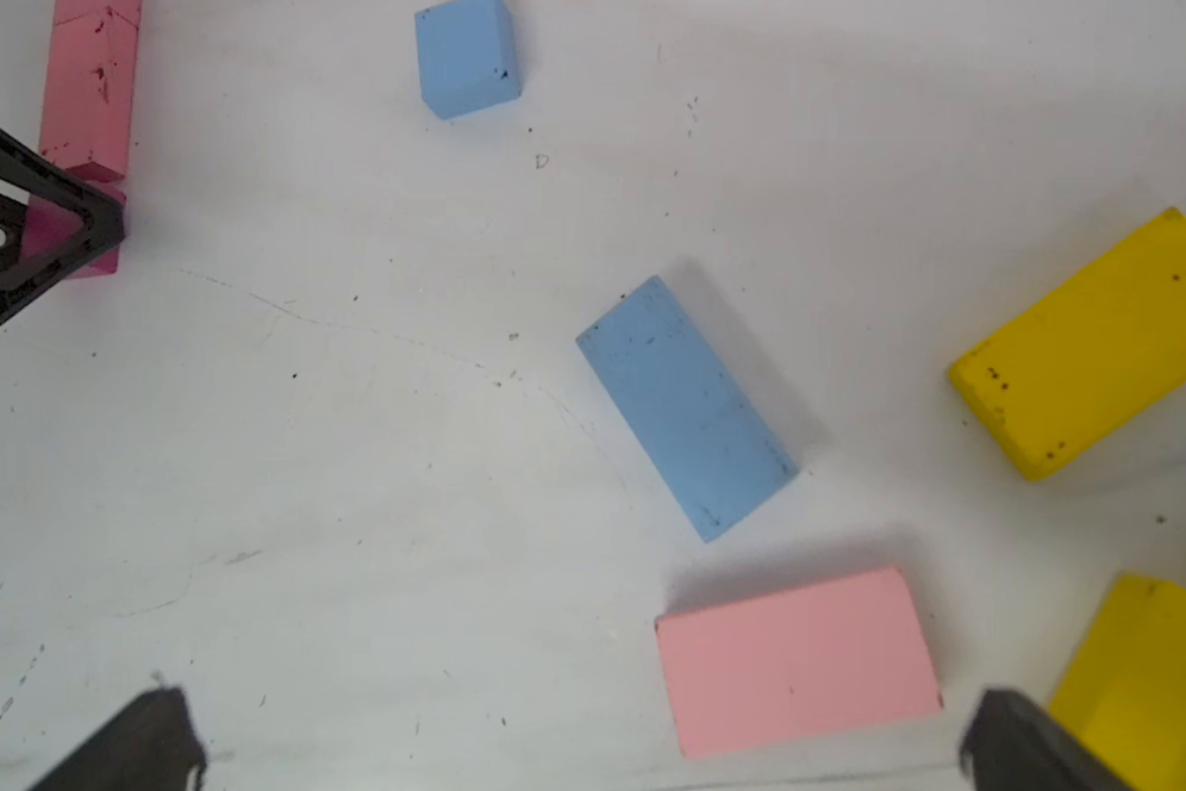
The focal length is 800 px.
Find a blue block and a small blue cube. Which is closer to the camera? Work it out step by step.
Blue block: pixel (722, 461), depth ≈ 20.1 cm
Small blue cube: pixel (468, 69), depth ≈ 25.1 cm
Comparison: 20.1 < 25.1
Closer to the camera: blue block
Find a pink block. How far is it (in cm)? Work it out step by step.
Pixel: (809, 660)
Edge pixels: (668, 693), (923, 637)
Size in pixels = sqrt((923 - 668)^2 + (693 - 637)^2) = 261 px
Physical size ≈ 6.0 cm
Distance = focal length * physical size / size in pixels = 800 * 6.0 / 261 = 18.4 cm
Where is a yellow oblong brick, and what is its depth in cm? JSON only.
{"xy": [1159, 307], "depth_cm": 18.0}
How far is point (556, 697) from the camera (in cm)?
21.3
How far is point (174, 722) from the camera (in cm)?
9.4
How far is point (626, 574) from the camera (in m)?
0.21
